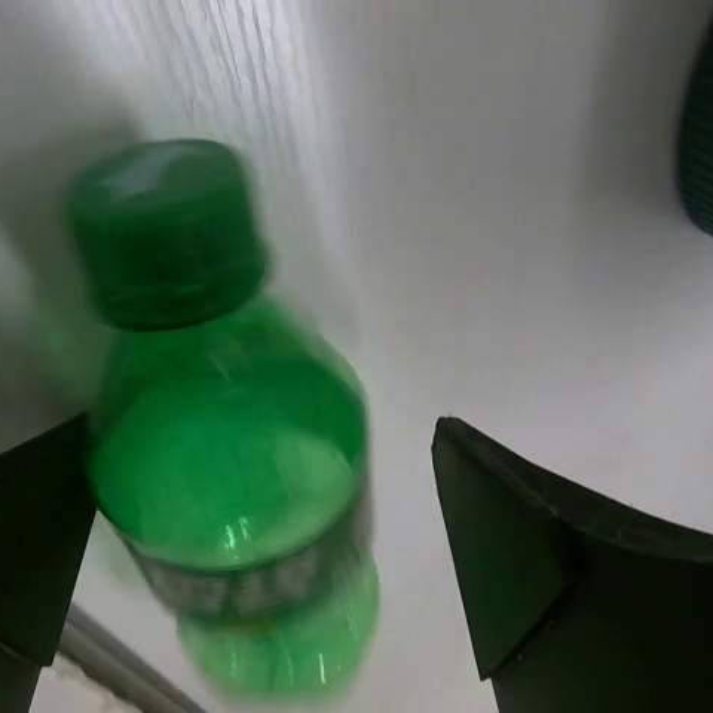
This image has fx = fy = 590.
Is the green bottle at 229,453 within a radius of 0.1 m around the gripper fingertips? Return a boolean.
True
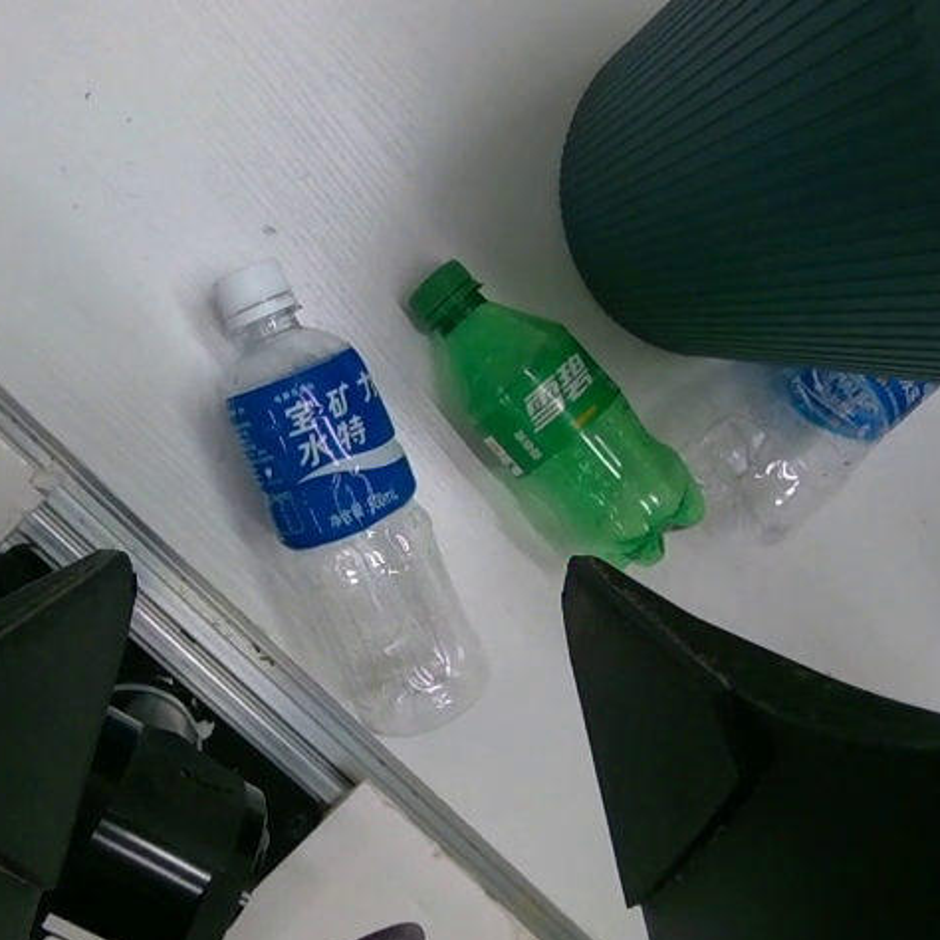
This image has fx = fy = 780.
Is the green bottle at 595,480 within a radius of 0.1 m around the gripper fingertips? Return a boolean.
False
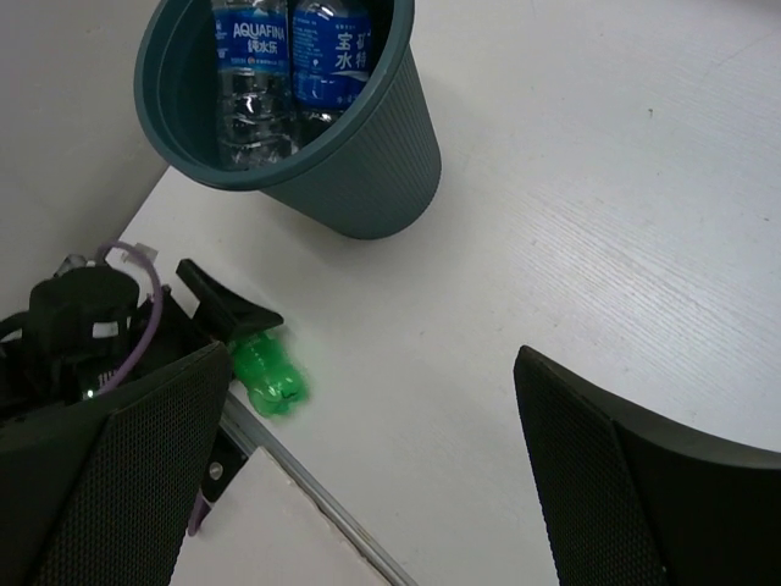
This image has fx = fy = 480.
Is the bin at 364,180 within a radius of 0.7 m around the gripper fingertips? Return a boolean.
True
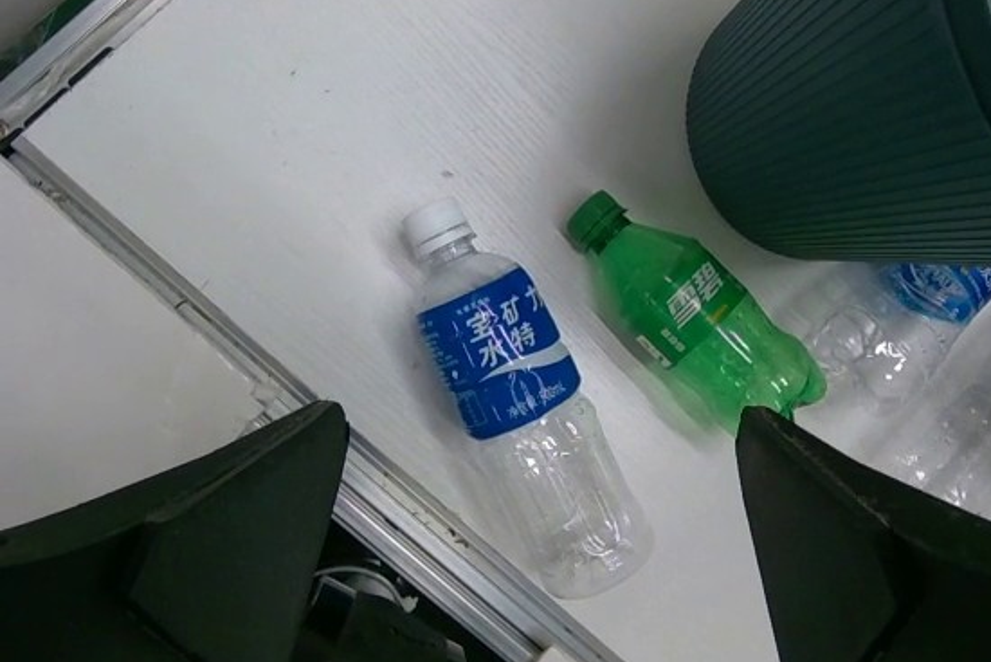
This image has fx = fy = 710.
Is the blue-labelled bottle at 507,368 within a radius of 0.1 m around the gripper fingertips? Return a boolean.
False
